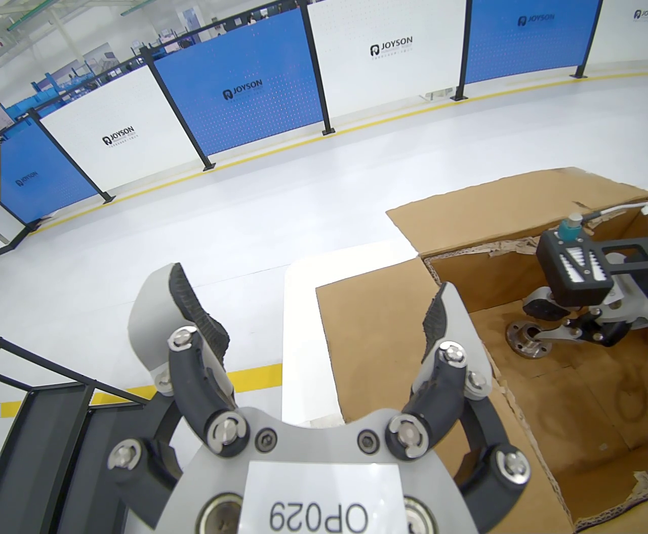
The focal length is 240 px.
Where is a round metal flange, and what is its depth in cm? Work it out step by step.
Location: (520, 332)
Edges: (516, 321), (538, 358)
Apparent span = √((538 - 516)² + (358 - 321)²) = 43 px
True span ≈ 5.4 cm
Distance = focal length × true span / apparent span = 240 × 5.4 / 43 = 30.1 cm
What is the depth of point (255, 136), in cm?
266.4
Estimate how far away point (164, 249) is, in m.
1.906
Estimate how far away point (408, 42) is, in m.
2.119
